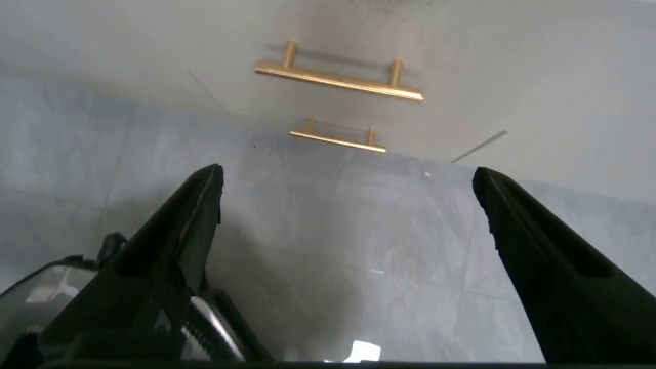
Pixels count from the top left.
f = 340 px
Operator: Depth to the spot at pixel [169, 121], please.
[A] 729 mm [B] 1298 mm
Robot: A
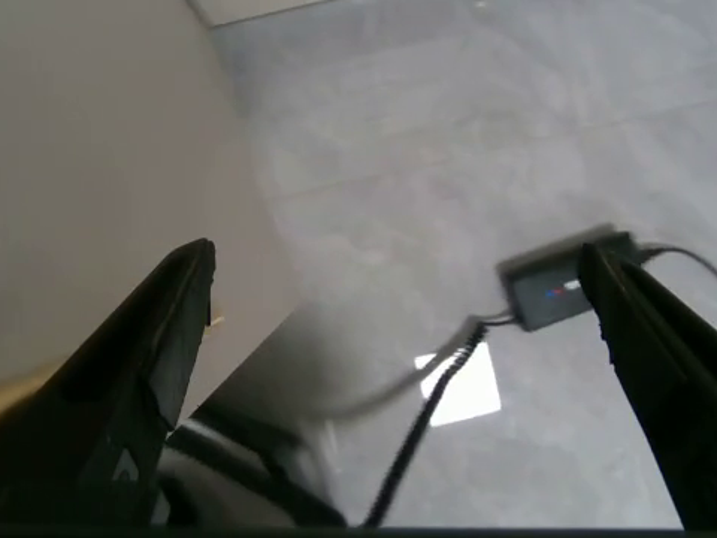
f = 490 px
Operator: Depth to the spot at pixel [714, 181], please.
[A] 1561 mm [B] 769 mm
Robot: B
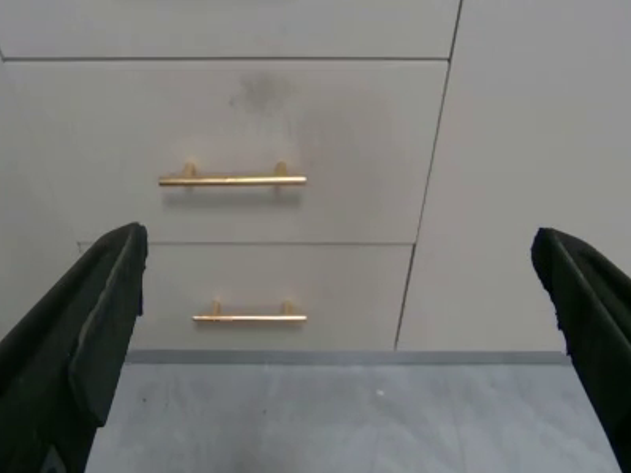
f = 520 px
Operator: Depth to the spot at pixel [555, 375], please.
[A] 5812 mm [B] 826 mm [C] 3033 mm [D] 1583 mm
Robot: B
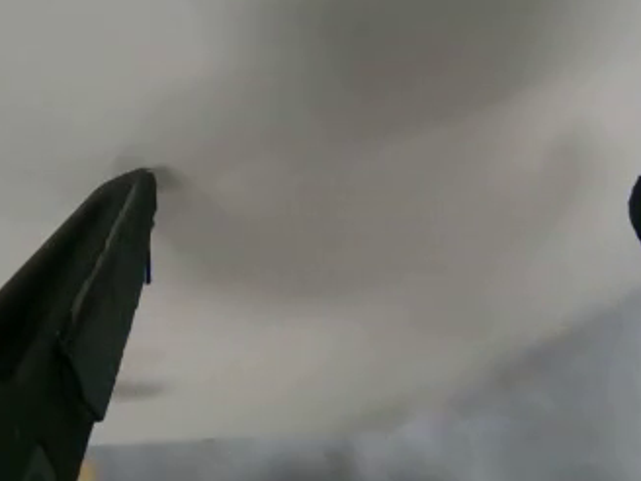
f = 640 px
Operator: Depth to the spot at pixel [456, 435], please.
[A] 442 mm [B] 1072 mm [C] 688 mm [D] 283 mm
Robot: C
